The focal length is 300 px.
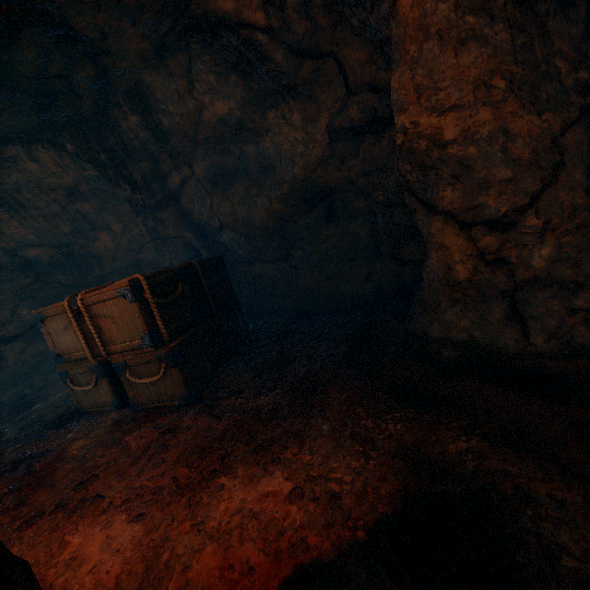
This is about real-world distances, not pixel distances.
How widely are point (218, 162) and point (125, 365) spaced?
17.0 feet

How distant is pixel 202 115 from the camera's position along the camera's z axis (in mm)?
5848

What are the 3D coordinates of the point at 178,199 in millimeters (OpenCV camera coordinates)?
(-2968, -2428, 7508)

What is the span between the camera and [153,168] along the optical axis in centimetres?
700

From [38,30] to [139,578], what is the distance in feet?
20.0

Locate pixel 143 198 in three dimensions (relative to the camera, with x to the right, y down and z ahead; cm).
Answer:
(-361, -230, 703)

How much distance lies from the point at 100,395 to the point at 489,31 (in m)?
6.09

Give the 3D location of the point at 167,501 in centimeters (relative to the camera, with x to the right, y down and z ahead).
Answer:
(-99, 159, 228)

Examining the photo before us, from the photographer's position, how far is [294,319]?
6258 mm

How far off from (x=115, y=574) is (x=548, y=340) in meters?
3.61

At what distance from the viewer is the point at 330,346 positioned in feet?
13.5

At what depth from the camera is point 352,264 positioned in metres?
5.79

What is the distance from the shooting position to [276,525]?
1.80m

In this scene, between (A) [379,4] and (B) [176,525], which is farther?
(A) [379,4]

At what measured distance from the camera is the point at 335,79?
4.46 meters

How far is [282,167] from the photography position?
579 cm

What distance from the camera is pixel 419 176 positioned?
335cm

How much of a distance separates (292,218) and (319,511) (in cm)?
529

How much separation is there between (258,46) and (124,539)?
226 inches

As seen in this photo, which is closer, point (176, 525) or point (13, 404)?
point (176, 525)

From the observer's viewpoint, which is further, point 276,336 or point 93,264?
point 93,264

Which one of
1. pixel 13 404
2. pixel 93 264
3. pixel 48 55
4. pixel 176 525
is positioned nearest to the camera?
pixel 176 525

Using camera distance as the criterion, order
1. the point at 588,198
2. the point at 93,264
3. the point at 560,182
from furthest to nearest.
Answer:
the point at 93,264
the point at 588,198
the point at 560,182
